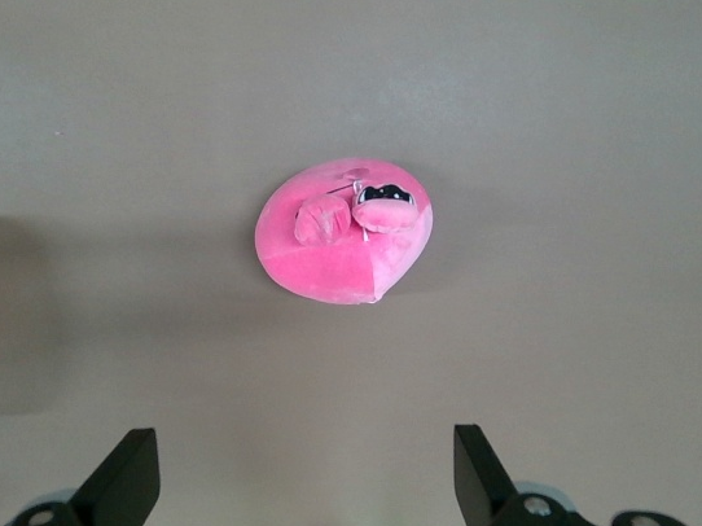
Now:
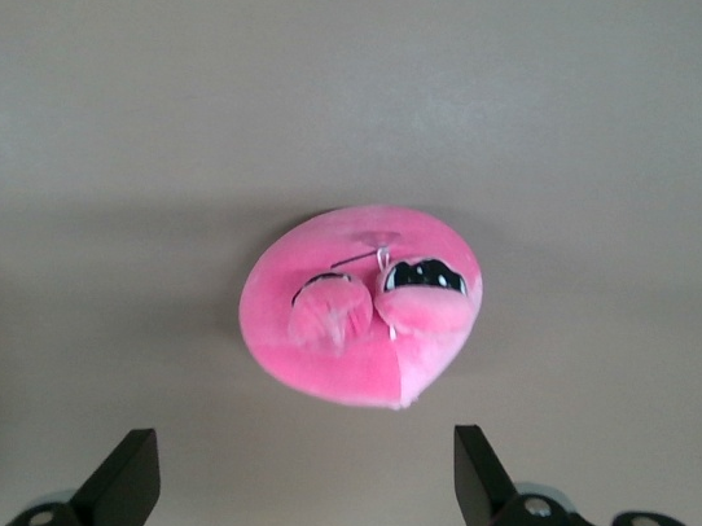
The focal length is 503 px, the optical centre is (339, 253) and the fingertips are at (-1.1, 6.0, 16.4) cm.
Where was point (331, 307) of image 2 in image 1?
[323, 210]
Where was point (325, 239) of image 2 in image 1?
[317, 178]
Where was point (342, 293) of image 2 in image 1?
[330, 201]
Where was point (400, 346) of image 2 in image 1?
[371, 247]
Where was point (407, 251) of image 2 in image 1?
[374, 182]
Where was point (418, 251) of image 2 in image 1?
[382, 182]
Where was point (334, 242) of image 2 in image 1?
[323, 180]
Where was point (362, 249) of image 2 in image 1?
[343, 183]
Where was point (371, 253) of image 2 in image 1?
[349, 185]
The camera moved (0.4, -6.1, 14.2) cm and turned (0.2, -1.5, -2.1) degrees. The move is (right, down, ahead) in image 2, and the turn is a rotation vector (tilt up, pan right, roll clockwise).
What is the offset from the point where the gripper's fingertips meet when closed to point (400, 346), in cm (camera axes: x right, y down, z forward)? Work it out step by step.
In image 1: (371, 247)
Lens distortion: small
Without the rotation = (371, 247) rotated by (-0.2, 1.5, 2.1) degrees = (384, 250)
Disparity in y = 250 - 346 = -96 px
Pixels from centre = 250 - 253 = -3 px
Depth = (focal length * move down - pixels from centre * move ahead) / disparity = (503 * (-6.1) - (-3) * 14.2) / (-96) = (-3068.3 - (-42.6)) / (-96) = -3025.7 / (-96) = 31.5 cm
Right of the camera = (x - centre x) * depth / focal length = (400 - 339) * 31.5 / 503 = 3.8 cm
Down from the camera = (y - centre y) * depth / focal length = (346 - 253) * 31.5 / 503 = 5.8 cm
Offset = (right, down, depth) - fingertips = (3.8, 5.8, 31.5) - (-1.1, 6.0, 16.4) = (4.9, -0.2, 15.1) cm
Is that point where the fingertips would close? no
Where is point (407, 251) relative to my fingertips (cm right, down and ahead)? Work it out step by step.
In image 1: (374, 182)
Lens distortion: small
Without the rotation = (374, 182) rotated by (-0.2, 1.5, 2.1) degrees = (390, 185)
Disparity in y = 185 - 251 = -66 px
Pixels from centre = 185 - 253 = -68 px
Depth = (focal length * move down - pixels from centre * move ahead) / disparity = (503 * (-6.1) - (-68) * 14.2) / (-66) = (-3068.3 - (-965.6)) / (-66) = -2102.7 / (-66) = 31.9 cm
Right of the camera = (x - centre x) * depth / focal length = (407 - 339) * 31.9 / 503 = 4.3 cm
Down from the camera = (y - centre y) * depth / focal length = (251 - 253) * 31.9 / 503 = -0.1 cm
Offset = (right, down, depth) - fingertips = (4.3, -0.1, 31.9) - (-1.1, 6.0, 16.4) = (5.4, -6.1, 15.5) cm
Is that point where the fingertips would close? no
